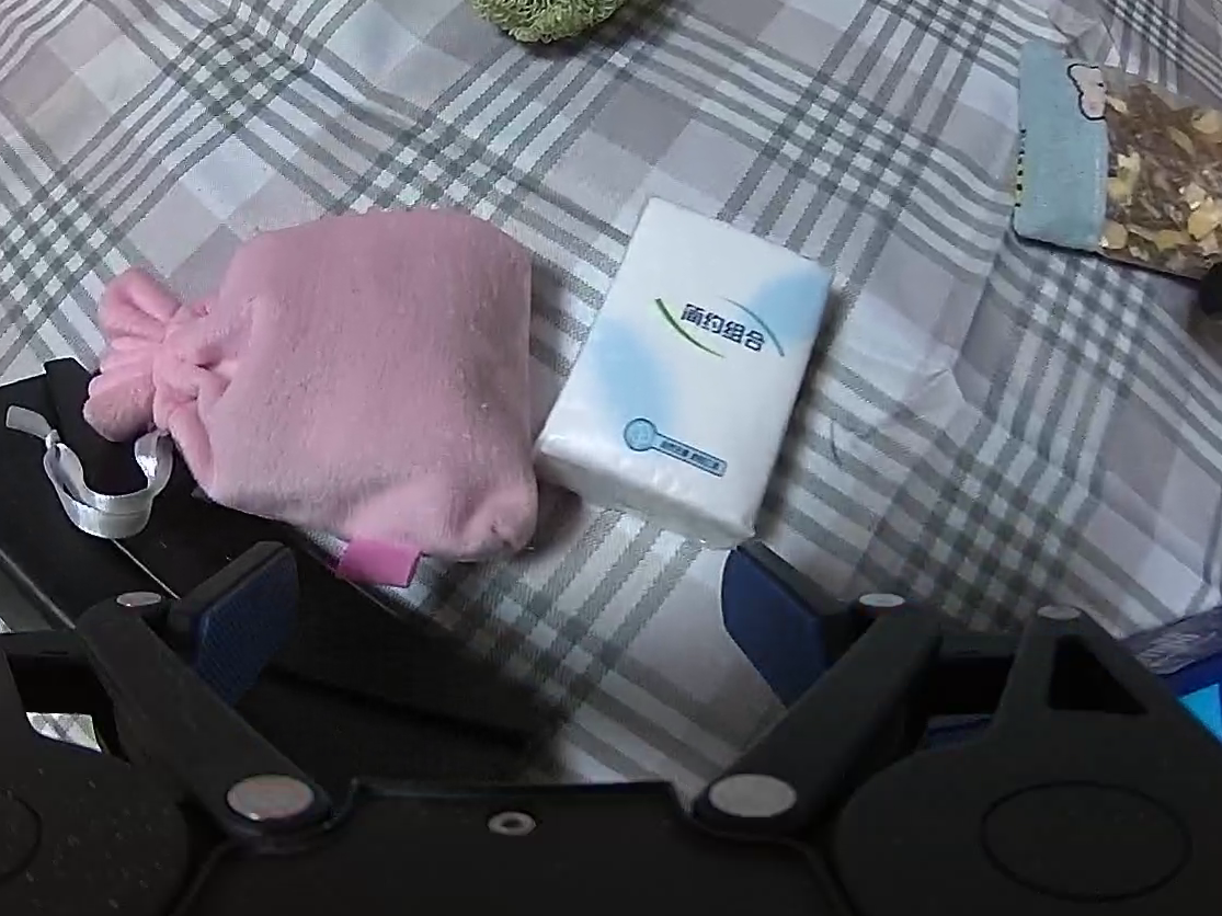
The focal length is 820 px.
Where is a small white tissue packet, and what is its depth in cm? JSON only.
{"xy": [669, 420], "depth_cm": 17.4}
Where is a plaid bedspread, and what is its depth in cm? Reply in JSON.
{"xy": [138, 0], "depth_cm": 25.9}
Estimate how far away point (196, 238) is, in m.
0.23
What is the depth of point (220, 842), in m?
0.06
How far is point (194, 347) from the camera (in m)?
0.17
